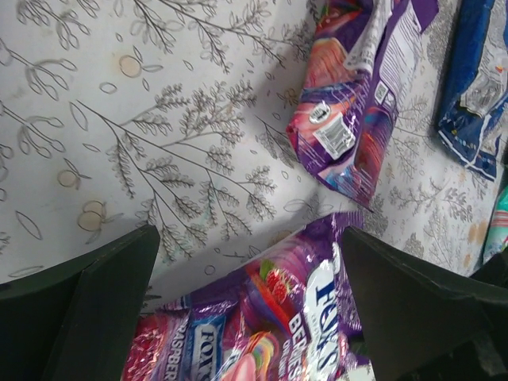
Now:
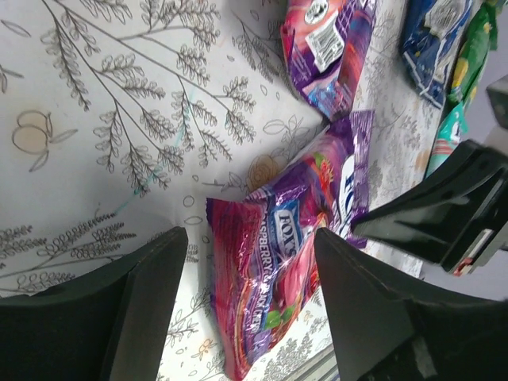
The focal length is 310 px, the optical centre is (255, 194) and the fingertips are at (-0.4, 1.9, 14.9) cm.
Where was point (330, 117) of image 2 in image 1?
[354, 197]
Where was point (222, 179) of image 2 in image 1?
[242, 252]
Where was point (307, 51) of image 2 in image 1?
[316, 143]
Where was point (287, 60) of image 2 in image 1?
[295, 152]
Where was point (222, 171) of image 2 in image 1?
[242, 244]
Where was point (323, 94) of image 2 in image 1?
[341, 178]
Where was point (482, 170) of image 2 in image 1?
out of view
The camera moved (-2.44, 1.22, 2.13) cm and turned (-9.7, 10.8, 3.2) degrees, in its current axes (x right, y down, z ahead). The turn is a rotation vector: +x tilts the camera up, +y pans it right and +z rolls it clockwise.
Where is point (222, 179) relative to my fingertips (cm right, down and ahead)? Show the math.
Match in image 1: (242, 252)
Lens distortion: small
Corrected for the turn = (242, 252) rotated by (9.7, -10.8, -3.2) degrees = (185, 202)
Disparity in x = 185 - 222 = -37 px
Pixels from centre = 185 - 255 = -70 px
Depth = (focal length * move right - pixels from centre * move ahead) / disparity = (310 * (-2.44) - (-70) * 2.13) / (-37) = (-756.4 - (-149.1)) / (-37) = -607.3 / (-37) = 16.4 cm
Right of the camera = (x - centre x) * depth / focal length = (222 - 255) * 16.4 / 310 = -1.7 cm
Down from the camera = (y - centre y) * depth / focal length = (179 - 194) * 16.4 / 310 = -0.8 cm
Offset = (right, down, depth) - fingertips = (-1.7, -0.8, 16.4) - (-0.4, 1.9, 14.9) = (-1.3, -2.7, 1.5) cm
If I closed now, would that point be between the fingertips? no
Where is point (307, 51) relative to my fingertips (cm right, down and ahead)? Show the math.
Match in image 1: (316, 143)
Lens distortion: small
Corrected for the turn = (316, 143) rotated by (9.7, -10.8, -3.2) degrees = (254, 87)
Disparity in x = 254 - 307 = -53 px
Pixels from centre = 254 - 255 = -1 px
Depth = (focal length * move right - pixels from centre * move ahead) / disparity = (310 * (-2.44) - (-1) * 2.13) / (-53) = (-756.4 - (-2.13)) / (-53) = -754.27 / (-53) = 14.2 cm
Right of the camera = (x - centre x) * depth / focal length = (307 - 255) * 14.2 / 310 = 2.4 cm
Down from the camera = (y - centre y) * depth / focal length = (51 - 194) * 14.2 / 310 = -6.6 cm
Offset = (right, down, depth) - fingertips = (2.4, -6.6, 14.2) - (-0.4, 1.9, 14.9) = (2.8, -8.5, -0.7) cm
If I closed now, would that point be between the fingertips? no
